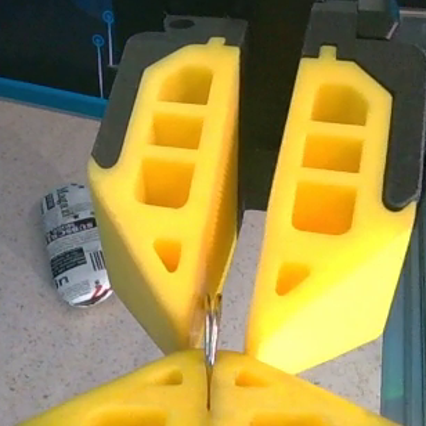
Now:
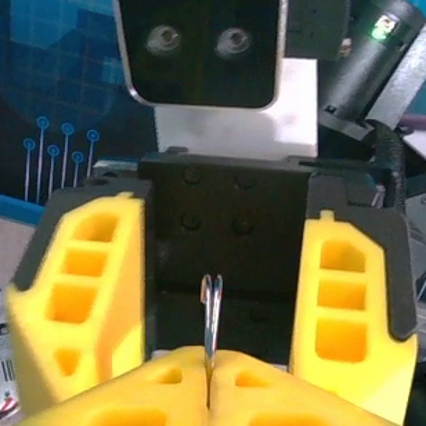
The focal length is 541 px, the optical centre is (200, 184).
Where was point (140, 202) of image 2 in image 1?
moved
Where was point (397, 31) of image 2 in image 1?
moved
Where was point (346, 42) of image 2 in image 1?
moved
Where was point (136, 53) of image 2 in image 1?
moved
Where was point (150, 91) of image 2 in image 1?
moved
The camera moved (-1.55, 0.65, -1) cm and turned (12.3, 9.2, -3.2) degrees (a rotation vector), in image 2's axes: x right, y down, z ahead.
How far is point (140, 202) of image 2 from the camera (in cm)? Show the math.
Same point in image 1: it moved, so can't triangulate
Estimated depth ~ 14.8 cm
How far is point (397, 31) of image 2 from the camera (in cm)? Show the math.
Same point in image 1: it moved, so can't triangulate
Estimated depth ~ 20.7 cm
